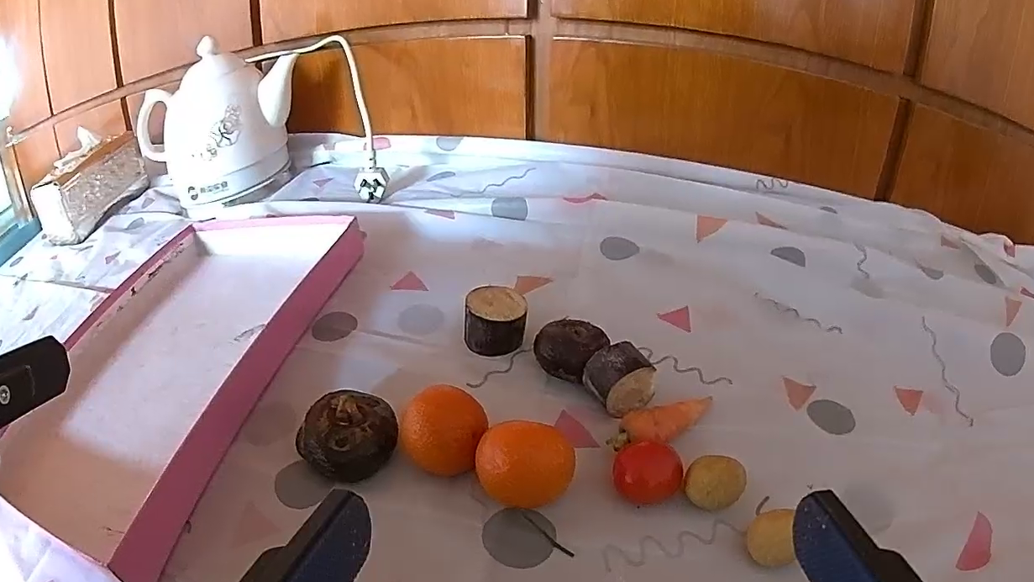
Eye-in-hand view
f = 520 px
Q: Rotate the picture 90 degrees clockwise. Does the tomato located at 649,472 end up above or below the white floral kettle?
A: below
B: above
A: A
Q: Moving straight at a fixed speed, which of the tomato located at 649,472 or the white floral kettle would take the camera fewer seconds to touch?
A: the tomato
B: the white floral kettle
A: A
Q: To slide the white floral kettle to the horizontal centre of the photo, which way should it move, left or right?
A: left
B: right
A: B
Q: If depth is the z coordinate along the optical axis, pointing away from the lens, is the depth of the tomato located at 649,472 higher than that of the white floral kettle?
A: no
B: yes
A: A
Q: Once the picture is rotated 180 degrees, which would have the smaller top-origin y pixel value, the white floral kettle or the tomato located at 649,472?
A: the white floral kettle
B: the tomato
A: B
